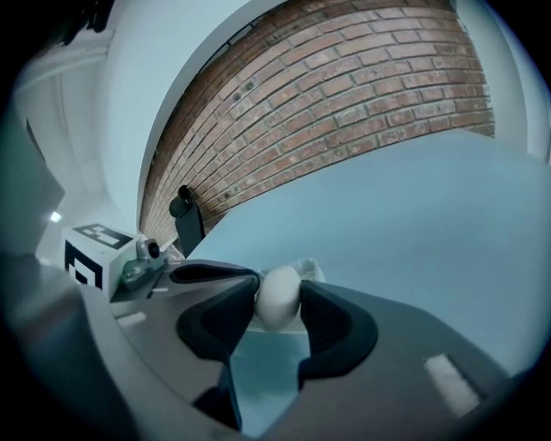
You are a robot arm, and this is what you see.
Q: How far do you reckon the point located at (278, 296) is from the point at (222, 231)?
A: 500 mm
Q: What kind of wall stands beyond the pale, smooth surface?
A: A reddish-brown brick wall stands beyond the surface.
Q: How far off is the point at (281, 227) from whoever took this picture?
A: 313 mm
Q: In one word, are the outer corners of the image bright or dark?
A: Dark
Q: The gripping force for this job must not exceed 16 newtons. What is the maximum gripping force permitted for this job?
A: The maximum permitted gripping force is 16 newtons.
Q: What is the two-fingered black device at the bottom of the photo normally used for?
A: It is normally used for grasping and holding objects.
